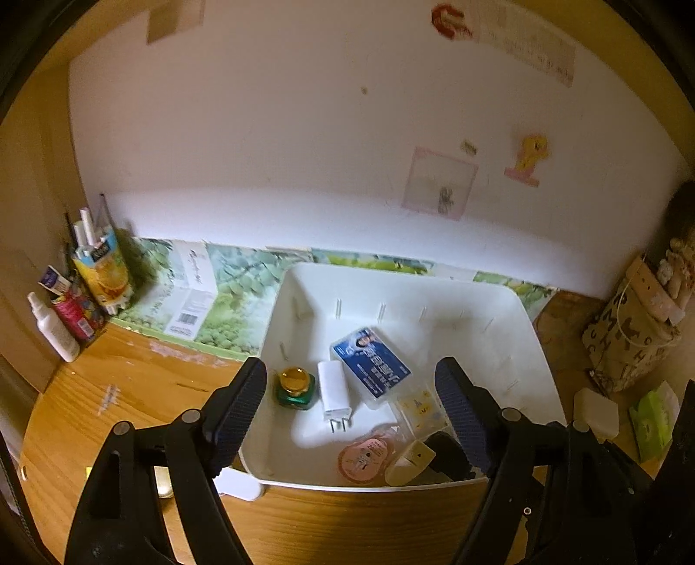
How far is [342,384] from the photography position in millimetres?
253

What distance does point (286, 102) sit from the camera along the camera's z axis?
0.207m

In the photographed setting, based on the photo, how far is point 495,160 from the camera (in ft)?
0.736

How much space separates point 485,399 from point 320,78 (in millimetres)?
270

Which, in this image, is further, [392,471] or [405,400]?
[405,400]

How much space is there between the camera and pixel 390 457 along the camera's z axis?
226mm

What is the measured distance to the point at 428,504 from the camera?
0.200 metres

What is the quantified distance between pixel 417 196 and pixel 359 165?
0.070 metres

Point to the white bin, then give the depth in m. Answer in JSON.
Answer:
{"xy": [535, 350], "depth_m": 0.257}

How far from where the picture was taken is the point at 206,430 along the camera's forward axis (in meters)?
0.065

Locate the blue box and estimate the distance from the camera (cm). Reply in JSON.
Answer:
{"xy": [370, 362], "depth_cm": 28.7}

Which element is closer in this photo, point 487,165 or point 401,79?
point 401,79

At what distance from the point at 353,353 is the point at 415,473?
149 millimetres

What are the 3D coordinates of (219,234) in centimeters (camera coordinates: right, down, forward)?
(-16.7, -7.4, 31.4)

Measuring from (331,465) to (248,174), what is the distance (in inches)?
12.56

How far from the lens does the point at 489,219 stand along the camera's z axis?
0.271m

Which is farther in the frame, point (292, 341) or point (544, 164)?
point (292, 341)

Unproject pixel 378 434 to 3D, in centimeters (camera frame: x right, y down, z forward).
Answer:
(3.1, 14.8, 24.6)

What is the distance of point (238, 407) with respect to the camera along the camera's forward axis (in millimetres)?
81

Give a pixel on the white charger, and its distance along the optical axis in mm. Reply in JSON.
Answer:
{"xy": [333, 391], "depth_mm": 247}

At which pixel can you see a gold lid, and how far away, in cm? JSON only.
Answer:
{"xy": [296, 385], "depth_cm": 25.1}
